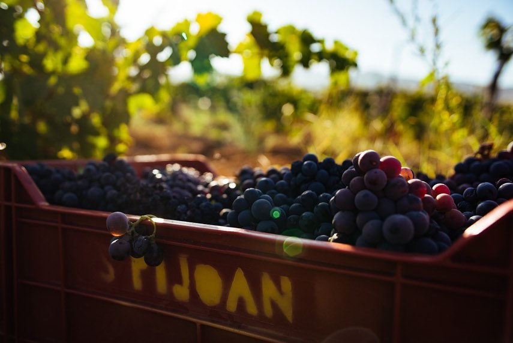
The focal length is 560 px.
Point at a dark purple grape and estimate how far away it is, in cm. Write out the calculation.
Pixel: (398, 229)
Edges: (383, 226), (414, 232)
Apparent size = sqrt((414 - 383)^2 + (232 - 226)^2) = 32 px
Physical size: about 1.6 cm
Depth = focal length * physical size / apparent size = 560 * 1.6 / 32 = 28.0 cm
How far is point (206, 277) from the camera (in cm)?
31.7
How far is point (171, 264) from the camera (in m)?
0.325
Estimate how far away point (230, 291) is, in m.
0.311
